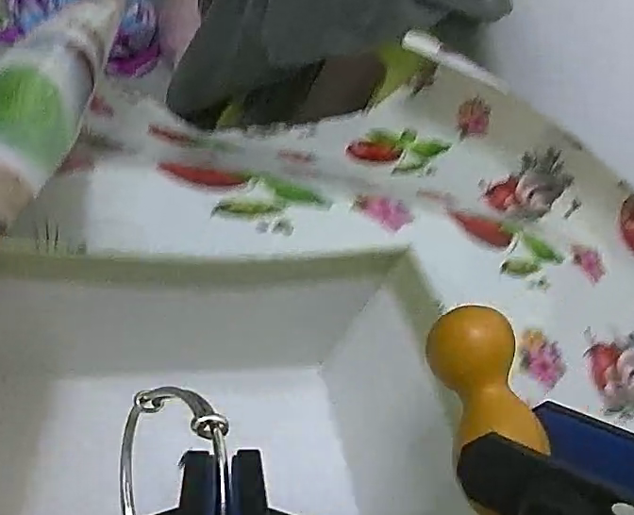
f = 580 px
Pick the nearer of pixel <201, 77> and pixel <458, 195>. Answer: Pixel <458, 195>
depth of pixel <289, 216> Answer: 40.1 centimetres
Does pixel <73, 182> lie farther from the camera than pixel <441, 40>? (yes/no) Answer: No
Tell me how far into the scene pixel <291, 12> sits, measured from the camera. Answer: 72.8 centimetres
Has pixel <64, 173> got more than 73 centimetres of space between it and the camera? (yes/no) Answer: No
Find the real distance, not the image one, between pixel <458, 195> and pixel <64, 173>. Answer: 43.8 centimetres
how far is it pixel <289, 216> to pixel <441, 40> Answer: 43.6 centimetres
